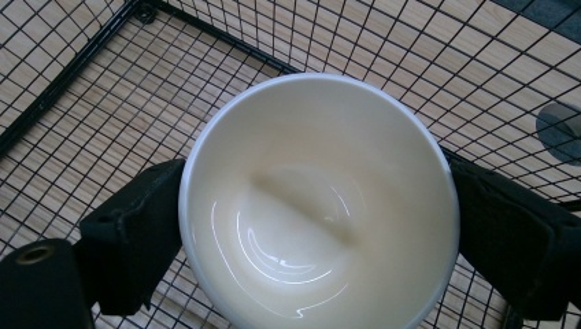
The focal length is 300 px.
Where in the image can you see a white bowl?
[318, 206]

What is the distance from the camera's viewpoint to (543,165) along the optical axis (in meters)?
0.205

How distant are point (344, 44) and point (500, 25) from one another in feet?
0.428

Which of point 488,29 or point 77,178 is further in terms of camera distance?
point 488,29

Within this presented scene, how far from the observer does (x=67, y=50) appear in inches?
7.92

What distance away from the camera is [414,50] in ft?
0.733

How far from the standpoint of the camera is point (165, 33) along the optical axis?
21.1 cm

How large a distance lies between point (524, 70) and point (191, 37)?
250 millimetres

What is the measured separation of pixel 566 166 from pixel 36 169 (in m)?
0.348

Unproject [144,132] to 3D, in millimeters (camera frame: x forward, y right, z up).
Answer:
(190, -93, 20)

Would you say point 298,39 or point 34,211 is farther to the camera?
point 298,39

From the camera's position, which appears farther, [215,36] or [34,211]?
[215,36]

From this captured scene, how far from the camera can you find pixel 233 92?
0.202m

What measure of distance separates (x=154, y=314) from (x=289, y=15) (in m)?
0.215

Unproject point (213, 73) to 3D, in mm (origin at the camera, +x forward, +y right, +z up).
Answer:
(205, -53, 63)

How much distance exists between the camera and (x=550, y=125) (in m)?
0.211

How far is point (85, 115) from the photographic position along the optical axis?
0.190m

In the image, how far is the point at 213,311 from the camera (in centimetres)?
16.3
